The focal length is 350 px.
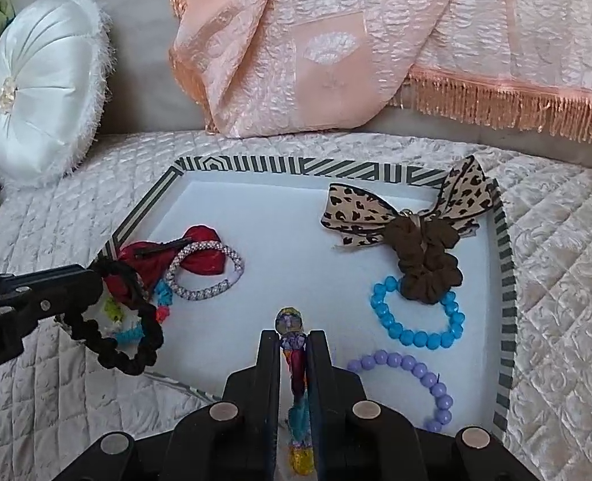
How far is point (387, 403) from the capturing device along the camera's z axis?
0.640 feet

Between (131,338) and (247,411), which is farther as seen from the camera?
(131,338)

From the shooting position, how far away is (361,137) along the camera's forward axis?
423mm

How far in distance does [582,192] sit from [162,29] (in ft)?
2.020

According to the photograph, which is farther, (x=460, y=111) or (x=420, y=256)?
(x=460, y=111)

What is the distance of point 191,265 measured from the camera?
0.953ft

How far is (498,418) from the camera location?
0.495ft

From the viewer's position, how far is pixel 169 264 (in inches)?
11.69

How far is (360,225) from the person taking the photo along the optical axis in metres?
0.283

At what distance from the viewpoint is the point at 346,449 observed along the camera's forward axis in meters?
0.064

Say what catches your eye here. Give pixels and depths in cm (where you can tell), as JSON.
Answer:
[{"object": "black scrunchie", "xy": [126, 333], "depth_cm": 25.2}, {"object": "striped-rim white tray", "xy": [507, 281], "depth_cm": 20.8}, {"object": "multicoloured bead bracelet", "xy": [295, 361]}]

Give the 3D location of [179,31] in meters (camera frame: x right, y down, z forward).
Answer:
(-0.150, -0.277, 0.389)

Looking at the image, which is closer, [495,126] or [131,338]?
[131,338]

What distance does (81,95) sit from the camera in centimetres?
44.2

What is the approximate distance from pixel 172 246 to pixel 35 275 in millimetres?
153

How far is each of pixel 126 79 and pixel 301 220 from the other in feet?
1.513

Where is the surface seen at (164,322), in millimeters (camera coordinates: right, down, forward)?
(-106, 66, 266)

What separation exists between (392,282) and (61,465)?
0.290 m
